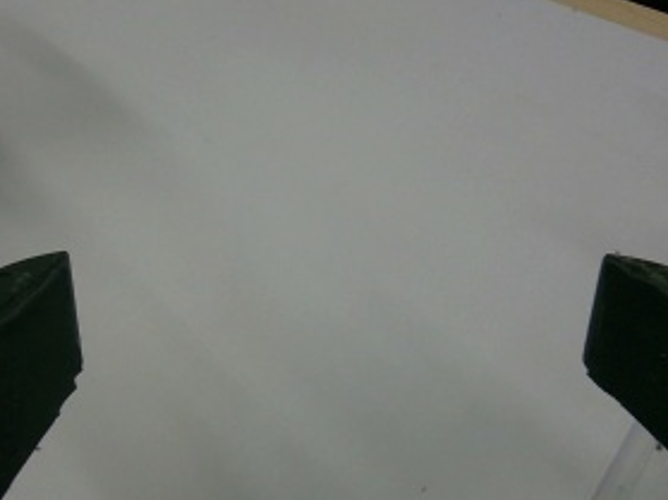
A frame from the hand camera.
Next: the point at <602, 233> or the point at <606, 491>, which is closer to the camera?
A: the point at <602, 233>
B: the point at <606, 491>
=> B
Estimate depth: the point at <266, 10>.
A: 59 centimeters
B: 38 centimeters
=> B
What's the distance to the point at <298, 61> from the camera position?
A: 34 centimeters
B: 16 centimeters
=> A
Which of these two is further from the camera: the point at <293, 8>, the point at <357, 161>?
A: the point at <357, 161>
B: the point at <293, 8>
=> B
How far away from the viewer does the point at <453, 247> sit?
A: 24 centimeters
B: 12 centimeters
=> A
